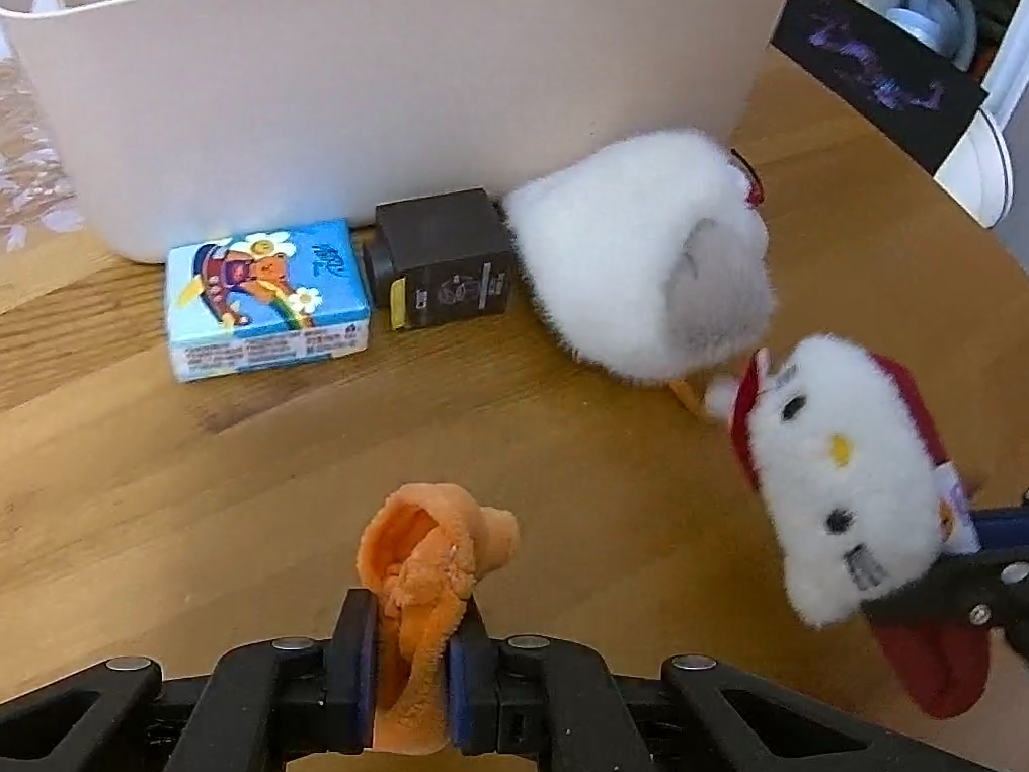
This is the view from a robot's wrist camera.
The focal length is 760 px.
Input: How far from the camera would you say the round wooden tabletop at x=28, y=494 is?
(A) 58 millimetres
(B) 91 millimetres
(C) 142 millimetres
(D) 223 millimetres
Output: (D)
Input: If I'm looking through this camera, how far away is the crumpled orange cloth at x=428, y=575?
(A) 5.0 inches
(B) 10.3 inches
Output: (A)
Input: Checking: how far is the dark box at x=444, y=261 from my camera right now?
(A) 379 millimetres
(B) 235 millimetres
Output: (B)
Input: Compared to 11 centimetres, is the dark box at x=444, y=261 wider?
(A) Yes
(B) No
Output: (B)
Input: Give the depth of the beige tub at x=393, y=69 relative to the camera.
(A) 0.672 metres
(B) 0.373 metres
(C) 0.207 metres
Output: (C)
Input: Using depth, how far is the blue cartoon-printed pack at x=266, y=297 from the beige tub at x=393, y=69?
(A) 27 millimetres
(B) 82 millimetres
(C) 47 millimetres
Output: (B)
